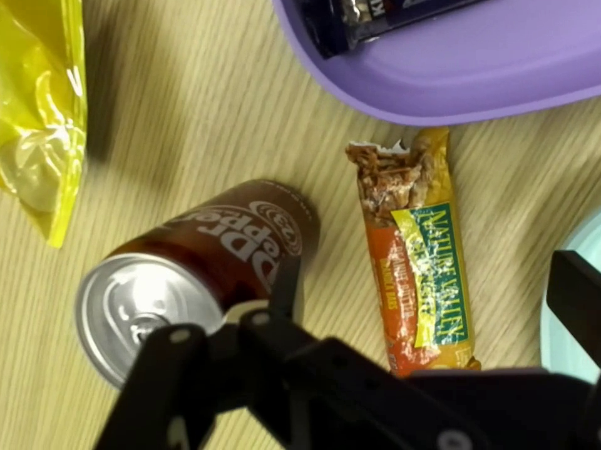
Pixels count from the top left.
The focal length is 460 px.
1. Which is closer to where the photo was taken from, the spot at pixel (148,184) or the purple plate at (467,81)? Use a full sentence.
In the depth comparison of the spot at pixel (148,184) and the purple plate at (467,81), the closer one is the purple plate at (467,81).
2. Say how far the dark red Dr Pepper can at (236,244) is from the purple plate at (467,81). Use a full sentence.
In the real scene, the dark red Dr Pepper can at (236,244) and the purple plate at (467,81) are separated by 11.9 centimeters, point to point.
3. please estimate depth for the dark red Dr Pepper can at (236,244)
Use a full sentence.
From where the picture was taken, the dark red Dr Pepper can at (236,244) is about 16.2 centimeters away.
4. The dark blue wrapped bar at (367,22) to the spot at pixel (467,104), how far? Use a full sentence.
The actual distance between the dark blue wrapped bar at (367,22) and the spot at pixel (467,104) is close to 5.2 centimeters.
